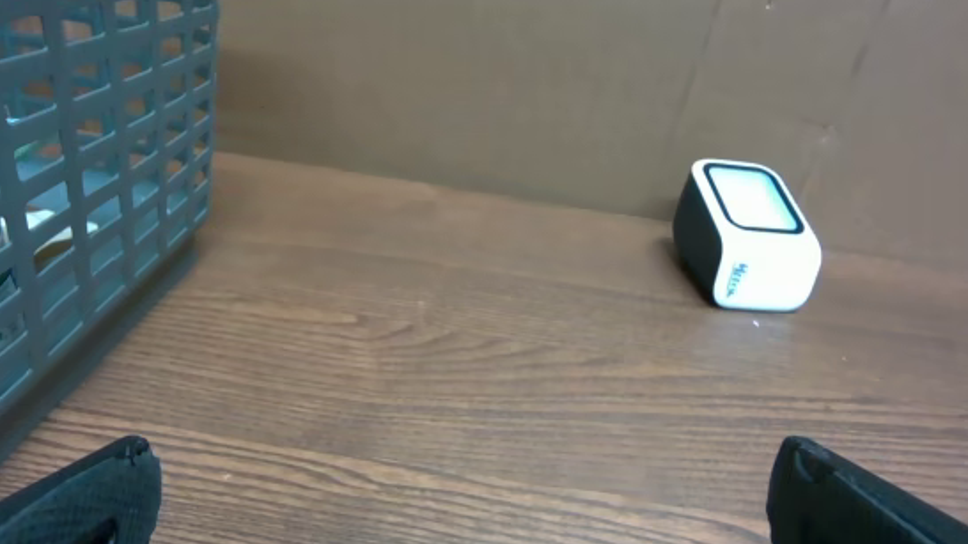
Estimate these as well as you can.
Estimate the camera's range to the scanner located at (x=745, y=234). Reply in plain English.
Answer: Close to 463 mm.
In this picture, the scanner located at (x=745, y=234) is left of the gripper or right? Reply in plain English.
Answer: Right, I think.
